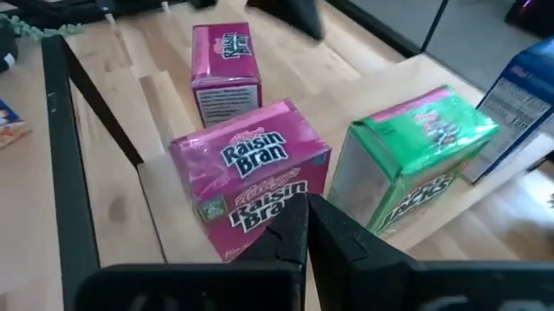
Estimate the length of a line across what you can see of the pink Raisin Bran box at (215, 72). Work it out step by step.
Actual size: about 3.9 cm
Opposite edges: (192, 78), (256, 63)
Apparent size = sqrt((256 - 192)^2 + (78 - 63)^2) = 66 px
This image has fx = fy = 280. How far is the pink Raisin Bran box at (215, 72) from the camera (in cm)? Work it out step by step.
Distance = focal length * actual size / apparent size = 280 * 3.9 / 66 = 16.5 cm
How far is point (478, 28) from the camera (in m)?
2.458
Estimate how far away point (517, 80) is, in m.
0.199
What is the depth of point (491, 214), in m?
0.297
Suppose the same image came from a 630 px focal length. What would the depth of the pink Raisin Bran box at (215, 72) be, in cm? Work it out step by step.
Distance = focal length * actual size / apparent size = 630 * 3.9 / 66 = 37.2 cm
